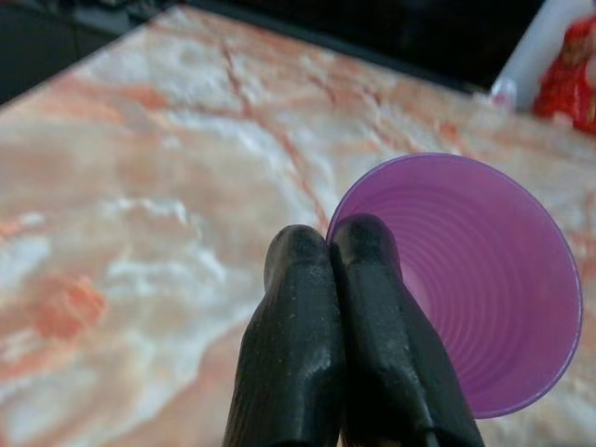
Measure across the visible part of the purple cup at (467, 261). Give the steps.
True span ≈ 7.7 cm
Endpoints: (386, 163), (561, 374)
Apparent span = √((561 − 386)² + (374 − 163)²) = 274 px
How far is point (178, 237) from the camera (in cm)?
28.2
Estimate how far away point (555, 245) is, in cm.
11.2
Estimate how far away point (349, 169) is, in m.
0.418
